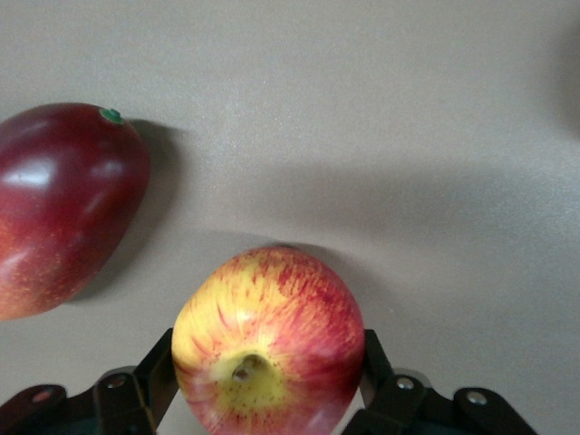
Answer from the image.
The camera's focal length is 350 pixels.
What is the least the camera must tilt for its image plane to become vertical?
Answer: 79 degrees
